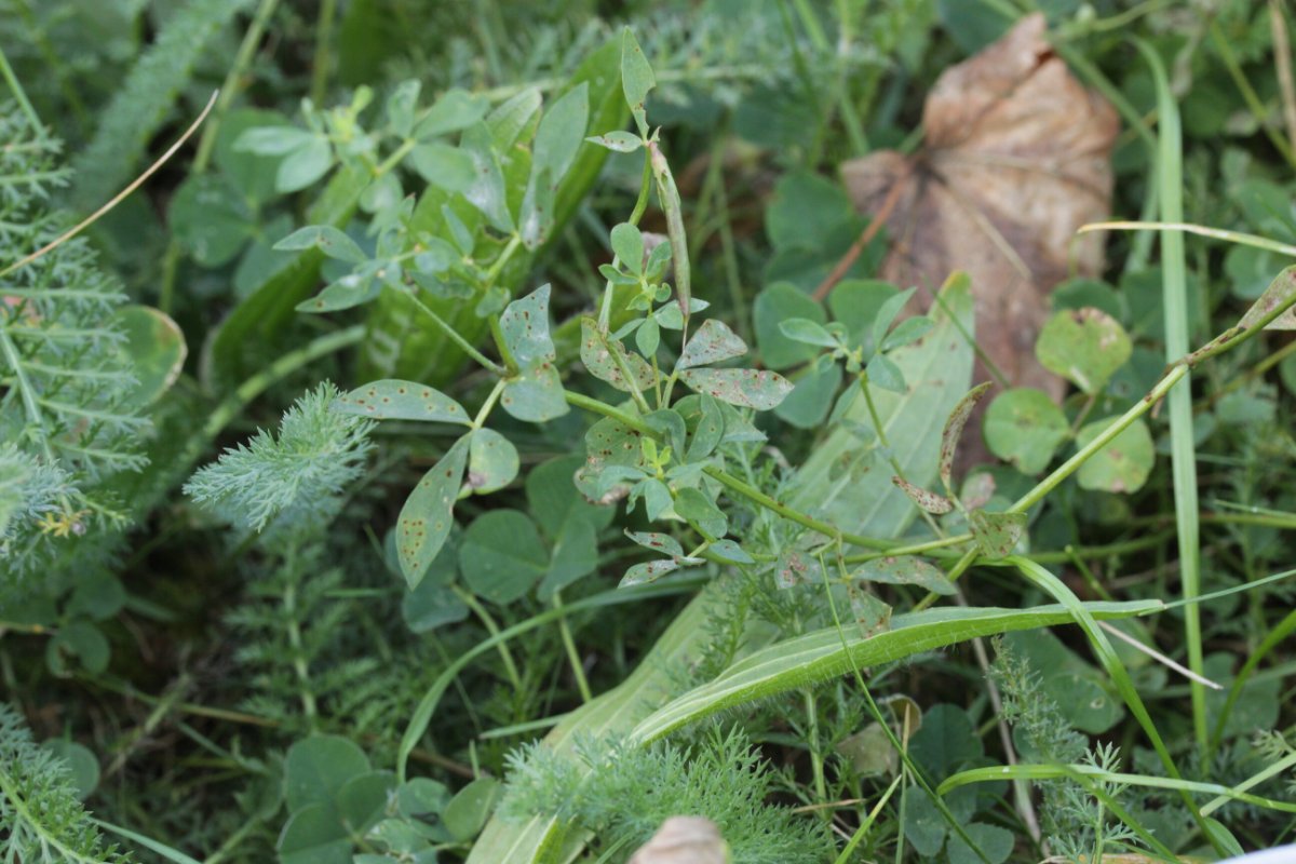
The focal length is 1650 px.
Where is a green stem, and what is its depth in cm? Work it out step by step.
Location: (571, 650)
Edges: (553, 592), (588, 701)
Apparent span = sqrt((588 - 553)**2 + (701 - 592)**2) = 114 px
Actual span ~ 1.6 cm
Distance = focal length * actual span / apparent span = 1650 * 1.6 / 114 = 23.2 cm
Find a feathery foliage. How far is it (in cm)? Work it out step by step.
Location: (287, 470)
Edges: (215, 513), (370, 421)
Apparent span = sqrt((370 - 215)**2 + (513 - 421)**2) = 180 px
Actual span ~ 2.1 cm
Distance = focal length * actual span / apparent span = 1650 * 2.1 / 180 = 19.2 cm
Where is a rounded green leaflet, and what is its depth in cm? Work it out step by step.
Location: (430, 513)
Edges: (406, 582), (464, 435)
Apparent span = sqrt((464 - 406)**2 + (582 - 435)**2) = 158 px
Actual span ~ 1.9 cm
Distance = focal length * actual span / apparent span = 1650 * 1.9 / 158 = 19.8 cm
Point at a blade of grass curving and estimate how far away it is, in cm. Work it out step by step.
Location: (1182, 389)
Edges: (1141, 41), (1203, 746)
Apparent span = sqrt((1203 - 1141)**2 + (746 - 41)**2) = 708 px
Actual span ~ 10.1 cm
Distance = focal length * actual span / apparent span = 1650 * 10.1 / 708 = 23.5 cm
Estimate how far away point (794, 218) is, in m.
0.272
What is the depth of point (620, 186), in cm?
28.2
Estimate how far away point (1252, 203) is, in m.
0.263
